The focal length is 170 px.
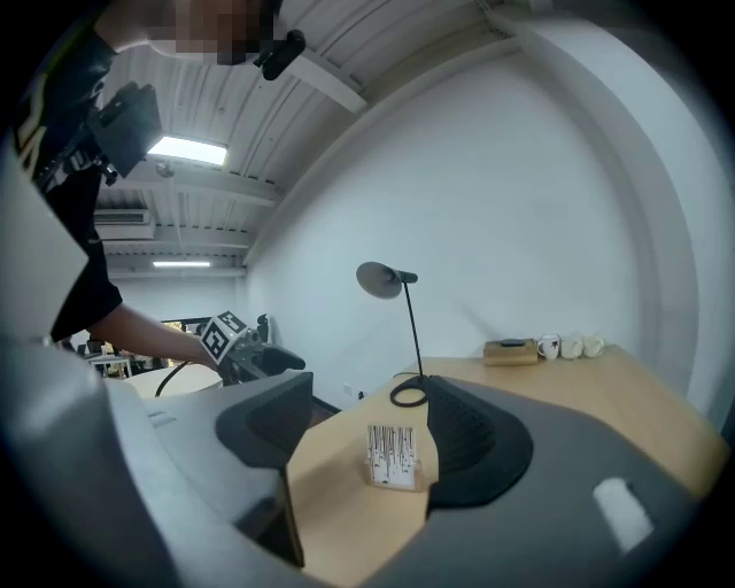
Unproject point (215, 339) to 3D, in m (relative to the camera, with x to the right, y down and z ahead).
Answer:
(-0.279, 0.086, 0.250)

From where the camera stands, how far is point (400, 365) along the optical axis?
107.2 centimetres

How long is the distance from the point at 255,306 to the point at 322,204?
3077 mm

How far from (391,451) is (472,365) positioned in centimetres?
62.4

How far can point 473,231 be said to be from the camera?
75.1 cm

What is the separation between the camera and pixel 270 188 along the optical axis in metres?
2.11

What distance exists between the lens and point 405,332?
40.91 inches

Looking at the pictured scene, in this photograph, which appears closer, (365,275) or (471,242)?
(365,275)

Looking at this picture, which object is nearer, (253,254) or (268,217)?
(268,217)

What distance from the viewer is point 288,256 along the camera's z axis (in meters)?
2.11

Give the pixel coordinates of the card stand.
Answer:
[393, 457]

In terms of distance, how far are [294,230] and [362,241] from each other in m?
1.21

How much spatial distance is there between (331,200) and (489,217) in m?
1.30

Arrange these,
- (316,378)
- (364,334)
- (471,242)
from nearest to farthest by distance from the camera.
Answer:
1. (471,242)
2. (364,334)
3. (316,378)

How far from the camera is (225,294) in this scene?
451.5 cm

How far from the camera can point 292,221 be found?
2034mm

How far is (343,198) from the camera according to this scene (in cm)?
135.9

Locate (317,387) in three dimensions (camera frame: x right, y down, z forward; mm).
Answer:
(-592, 1103, 1816)
